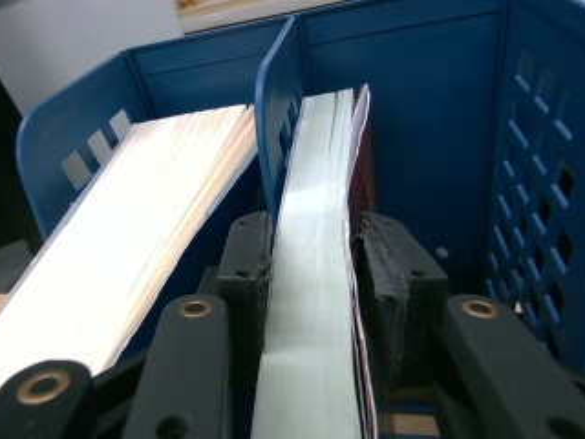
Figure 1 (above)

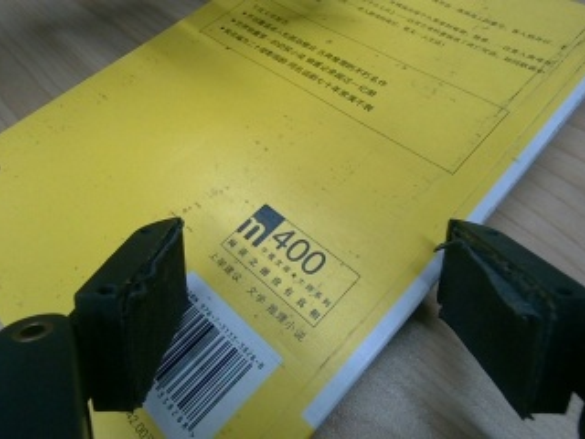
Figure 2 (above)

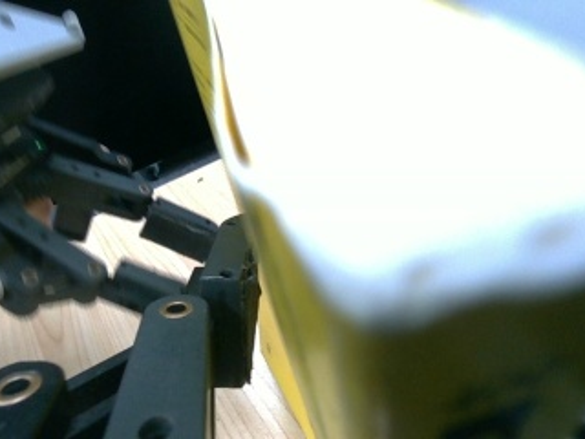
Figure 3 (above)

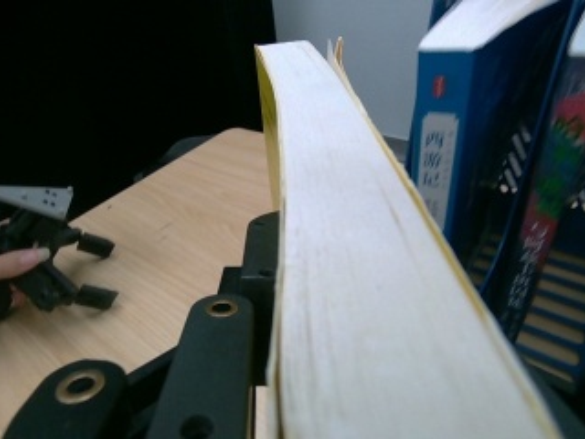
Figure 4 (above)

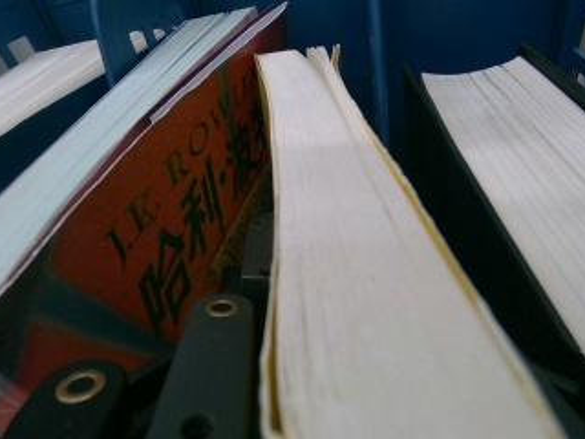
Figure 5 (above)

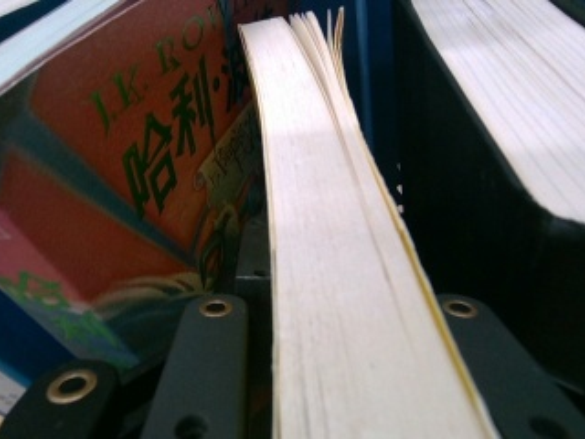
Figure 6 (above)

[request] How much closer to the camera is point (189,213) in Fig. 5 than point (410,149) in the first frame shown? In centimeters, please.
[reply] 8.7 centimetres.
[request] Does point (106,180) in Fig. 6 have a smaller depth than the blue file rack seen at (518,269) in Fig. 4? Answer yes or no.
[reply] Yes.
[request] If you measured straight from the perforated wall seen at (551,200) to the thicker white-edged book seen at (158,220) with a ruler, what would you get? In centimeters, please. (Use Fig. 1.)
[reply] 12.1 centimetres.
